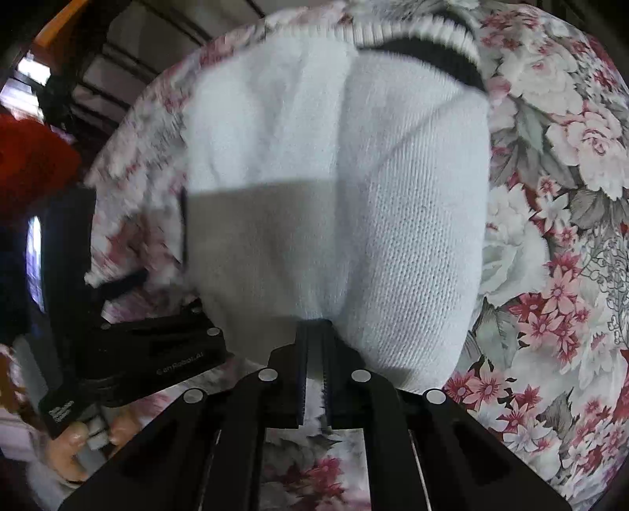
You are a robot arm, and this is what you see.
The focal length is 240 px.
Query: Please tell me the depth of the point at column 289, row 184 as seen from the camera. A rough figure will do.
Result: 0.13 m
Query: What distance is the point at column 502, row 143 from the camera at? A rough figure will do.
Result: 0.10 m
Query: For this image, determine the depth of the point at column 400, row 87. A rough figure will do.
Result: 0.09 m
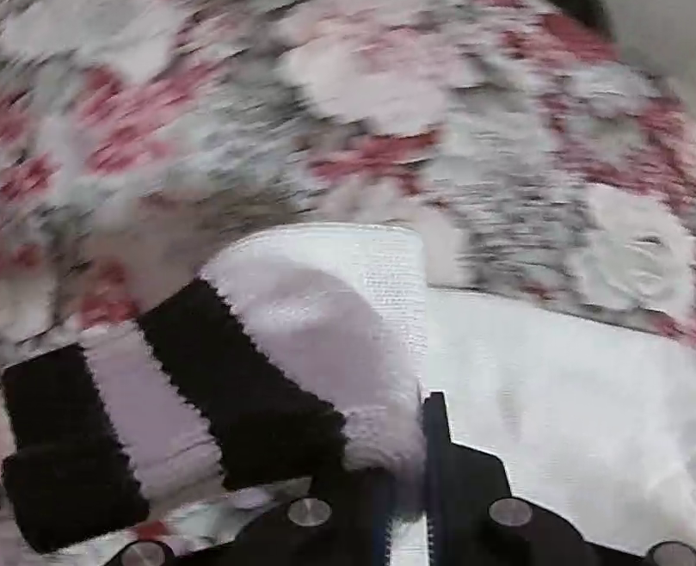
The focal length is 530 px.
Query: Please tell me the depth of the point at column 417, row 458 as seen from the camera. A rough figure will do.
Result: 0.10 m
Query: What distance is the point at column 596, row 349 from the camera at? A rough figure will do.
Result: 0.26 m
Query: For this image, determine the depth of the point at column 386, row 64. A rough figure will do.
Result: 0.28 m
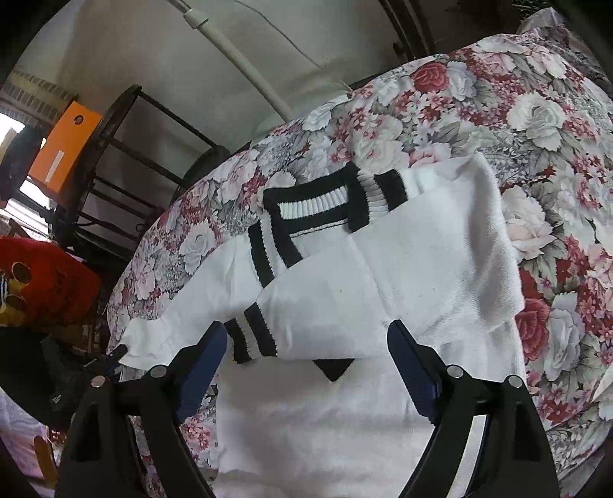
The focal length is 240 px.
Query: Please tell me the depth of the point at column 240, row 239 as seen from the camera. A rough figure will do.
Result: 0.34 m
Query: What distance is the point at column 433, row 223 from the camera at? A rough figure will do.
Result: 0.20 m
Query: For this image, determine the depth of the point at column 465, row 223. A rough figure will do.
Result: 0.18 m
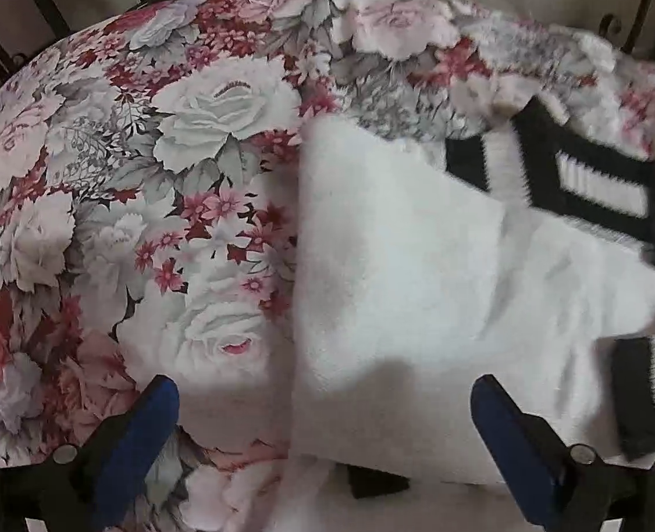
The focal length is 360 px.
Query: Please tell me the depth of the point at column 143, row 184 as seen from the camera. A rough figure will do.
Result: 0.20 m
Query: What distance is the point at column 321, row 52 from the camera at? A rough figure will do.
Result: 0.22 m
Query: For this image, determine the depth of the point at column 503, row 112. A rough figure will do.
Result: 0.19 m
